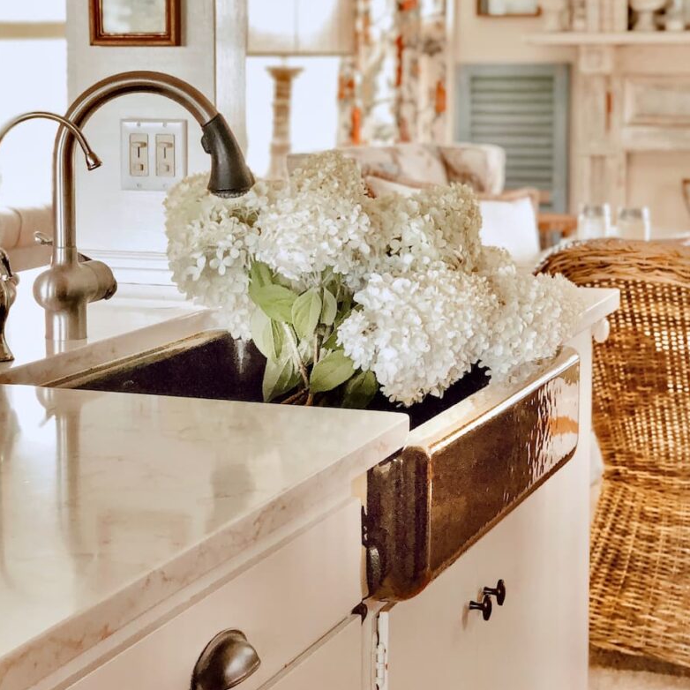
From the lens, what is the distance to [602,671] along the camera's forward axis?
9.91ft

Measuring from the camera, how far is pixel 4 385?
4.88ft

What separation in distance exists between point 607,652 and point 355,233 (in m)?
1.91

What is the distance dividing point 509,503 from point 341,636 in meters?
0.41

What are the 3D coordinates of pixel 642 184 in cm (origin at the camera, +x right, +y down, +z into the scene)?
(156, -84, 720)

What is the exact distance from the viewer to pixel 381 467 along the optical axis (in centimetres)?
129

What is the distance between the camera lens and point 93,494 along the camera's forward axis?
1.06 meters

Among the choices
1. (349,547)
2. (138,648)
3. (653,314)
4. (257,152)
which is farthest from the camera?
(257,152)

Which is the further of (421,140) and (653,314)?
(421,140)

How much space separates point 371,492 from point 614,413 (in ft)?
5.46

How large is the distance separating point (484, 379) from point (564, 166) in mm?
5642

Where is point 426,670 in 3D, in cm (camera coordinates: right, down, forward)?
(8, 34, 143)

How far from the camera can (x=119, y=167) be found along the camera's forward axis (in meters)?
2.32

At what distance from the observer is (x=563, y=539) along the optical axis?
6.62 ft

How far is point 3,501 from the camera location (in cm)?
104

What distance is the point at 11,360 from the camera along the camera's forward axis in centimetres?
158

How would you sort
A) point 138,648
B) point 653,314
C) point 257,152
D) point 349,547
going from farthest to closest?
point 257,152 → point 653,314 → point 349,547 → point 138,648

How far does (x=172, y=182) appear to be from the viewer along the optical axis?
2.29 meters

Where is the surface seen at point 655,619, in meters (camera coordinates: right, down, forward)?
(0.65, 0.58, 2.90)

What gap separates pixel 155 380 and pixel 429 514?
60 cm

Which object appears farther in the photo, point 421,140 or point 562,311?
point 421,140

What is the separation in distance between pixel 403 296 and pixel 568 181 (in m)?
6.00
